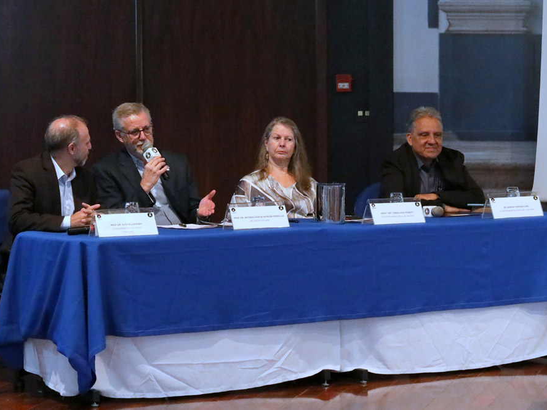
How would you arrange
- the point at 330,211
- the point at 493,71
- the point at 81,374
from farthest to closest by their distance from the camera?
the point at 493,71
the point at 330,211
the point at 81,374

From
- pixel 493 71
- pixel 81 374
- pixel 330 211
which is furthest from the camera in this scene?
pixel 493 71

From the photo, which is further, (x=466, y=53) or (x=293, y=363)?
(x=466, y=53)

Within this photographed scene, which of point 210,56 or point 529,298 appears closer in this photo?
point 529,298

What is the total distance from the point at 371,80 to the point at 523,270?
418 centimetres

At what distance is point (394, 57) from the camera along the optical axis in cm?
1059

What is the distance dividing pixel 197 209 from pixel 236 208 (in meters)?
0.94

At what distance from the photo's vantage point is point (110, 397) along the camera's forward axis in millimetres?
5736

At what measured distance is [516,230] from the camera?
6.56 metres

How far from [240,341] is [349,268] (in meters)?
0.53

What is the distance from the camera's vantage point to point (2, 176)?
10.8 metres

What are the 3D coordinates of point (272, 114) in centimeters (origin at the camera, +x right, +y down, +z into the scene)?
(0, -66, 1123)

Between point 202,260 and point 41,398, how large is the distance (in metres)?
0.89

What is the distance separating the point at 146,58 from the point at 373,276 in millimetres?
5141

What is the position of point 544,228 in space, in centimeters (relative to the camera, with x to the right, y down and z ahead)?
(118, 10, 667)

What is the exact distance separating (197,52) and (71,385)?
5.66m

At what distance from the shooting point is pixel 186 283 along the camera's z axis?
18.5 feet

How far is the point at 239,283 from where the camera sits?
5778mm

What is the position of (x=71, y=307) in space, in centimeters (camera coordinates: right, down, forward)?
(-70, 35, 529)

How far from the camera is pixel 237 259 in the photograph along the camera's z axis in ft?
18.9

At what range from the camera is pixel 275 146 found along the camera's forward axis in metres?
7.54

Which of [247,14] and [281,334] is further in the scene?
[247,14]

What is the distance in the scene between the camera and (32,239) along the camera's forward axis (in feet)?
19.1
